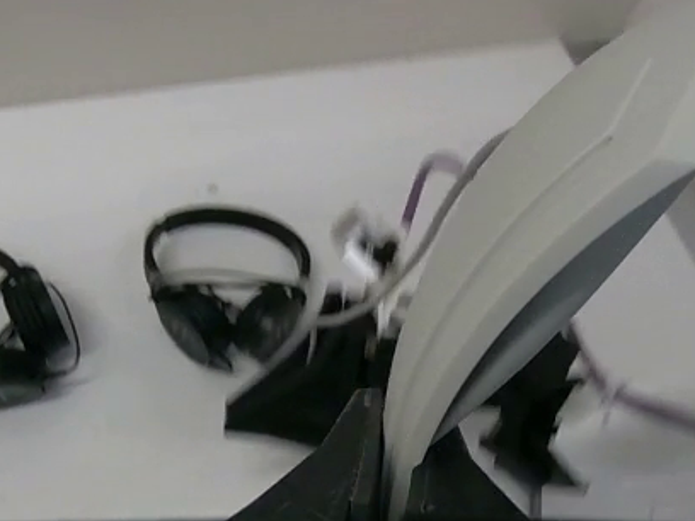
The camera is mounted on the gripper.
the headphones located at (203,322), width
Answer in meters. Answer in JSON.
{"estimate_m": 0.134}
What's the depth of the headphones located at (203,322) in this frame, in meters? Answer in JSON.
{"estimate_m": 0.576}
